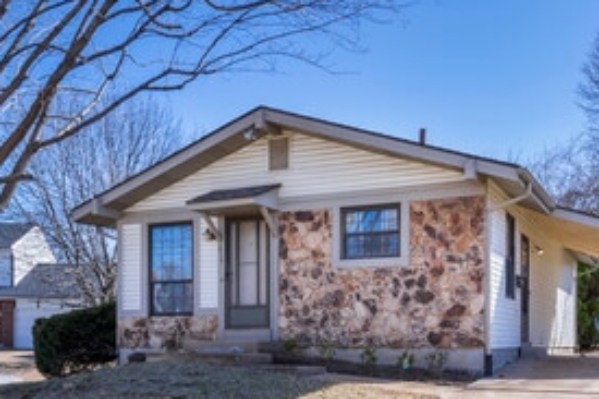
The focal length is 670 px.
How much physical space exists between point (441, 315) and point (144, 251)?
20.2ft

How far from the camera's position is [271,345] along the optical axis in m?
11.5

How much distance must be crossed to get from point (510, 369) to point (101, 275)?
13936mm

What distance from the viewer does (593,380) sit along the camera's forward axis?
8933mm

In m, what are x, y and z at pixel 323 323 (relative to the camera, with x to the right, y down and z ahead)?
(0.44, 2.13, 11.25)

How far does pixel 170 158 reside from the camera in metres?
12.8

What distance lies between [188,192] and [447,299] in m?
5.46

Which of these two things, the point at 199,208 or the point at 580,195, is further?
the point at 580,195

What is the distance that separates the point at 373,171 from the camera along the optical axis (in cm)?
1112

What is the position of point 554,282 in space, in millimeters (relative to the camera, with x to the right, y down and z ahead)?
(6629, 2142, 16447)

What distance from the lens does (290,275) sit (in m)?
11.7

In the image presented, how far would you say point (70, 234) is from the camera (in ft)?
68.7

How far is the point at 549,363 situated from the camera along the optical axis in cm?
1128

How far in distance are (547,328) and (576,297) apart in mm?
4972

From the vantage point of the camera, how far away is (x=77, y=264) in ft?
69.3

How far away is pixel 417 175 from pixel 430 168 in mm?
249

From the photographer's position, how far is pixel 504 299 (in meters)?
11.1

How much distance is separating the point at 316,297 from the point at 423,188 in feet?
8.63

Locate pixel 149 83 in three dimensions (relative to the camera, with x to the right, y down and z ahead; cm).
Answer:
(-132, -102, 656)

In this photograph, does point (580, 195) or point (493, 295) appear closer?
point (493, 295)
